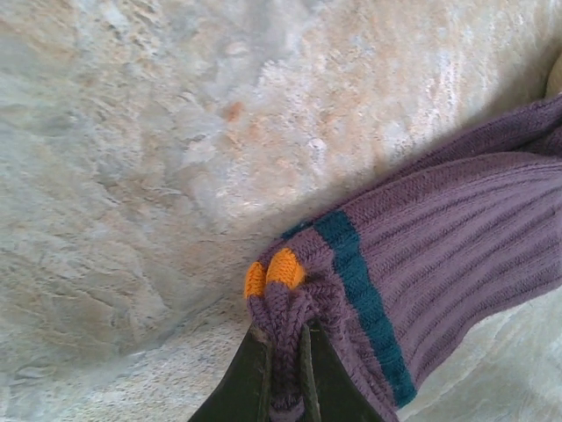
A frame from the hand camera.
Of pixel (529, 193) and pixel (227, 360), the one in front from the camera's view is pixel (227, 360).
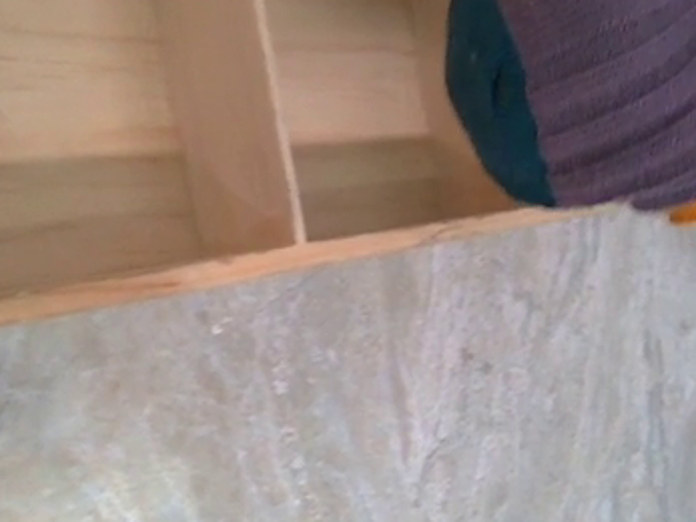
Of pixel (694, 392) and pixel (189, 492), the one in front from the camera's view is pixel (189, 492).
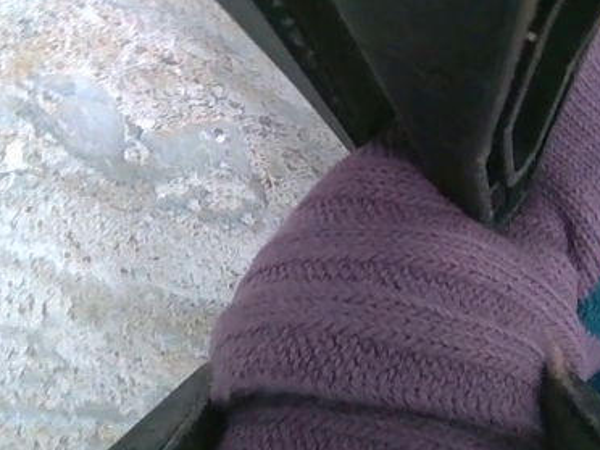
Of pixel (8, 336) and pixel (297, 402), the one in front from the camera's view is pixel (297, 402).
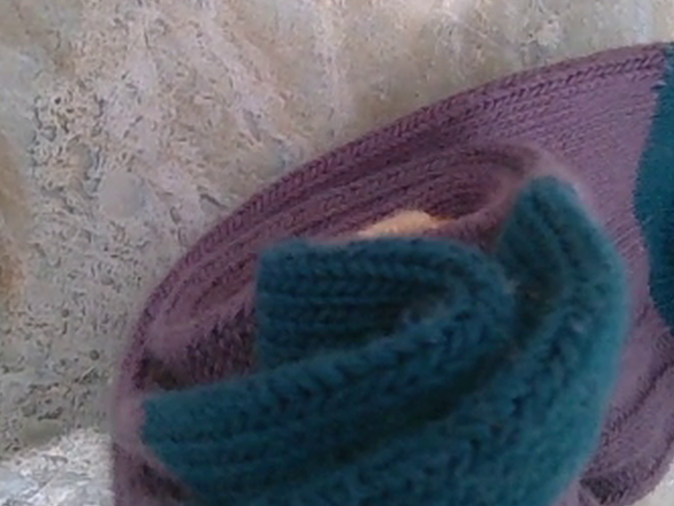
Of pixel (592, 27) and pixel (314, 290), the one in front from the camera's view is pixel (314, 290).
